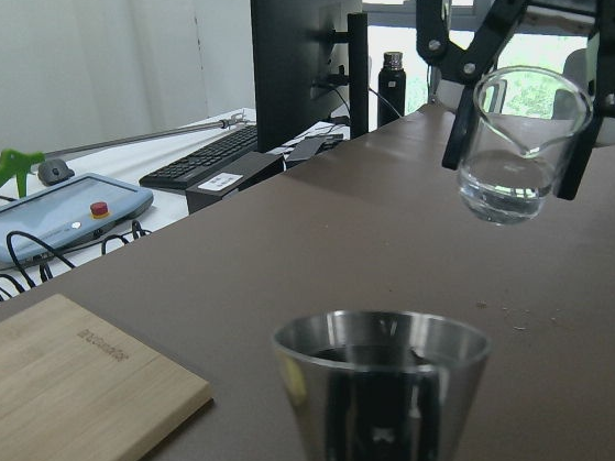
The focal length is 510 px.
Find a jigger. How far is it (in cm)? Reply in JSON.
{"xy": [380, 384], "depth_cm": 9.0}
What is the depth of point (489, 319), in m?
0.517
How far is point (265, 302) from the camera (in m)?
0.557
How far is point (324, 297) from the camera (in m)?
0.560
